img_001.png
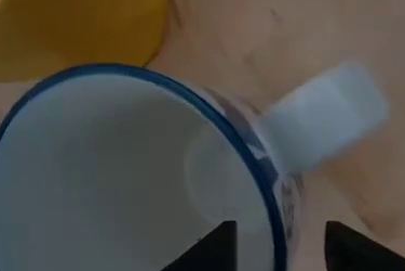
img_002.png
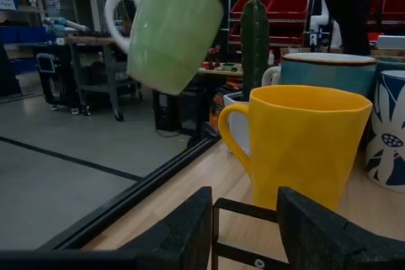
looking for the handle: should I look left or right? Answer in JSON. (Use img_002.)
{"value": "right"}

